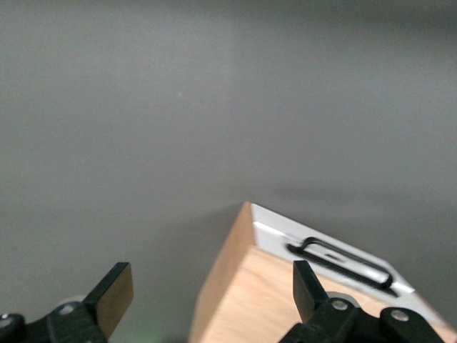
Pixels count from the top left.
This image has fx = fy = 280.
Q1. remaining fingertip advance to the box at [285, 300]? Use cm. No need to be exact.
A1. 22

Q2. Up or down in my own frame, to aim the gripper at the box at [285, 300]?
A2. down

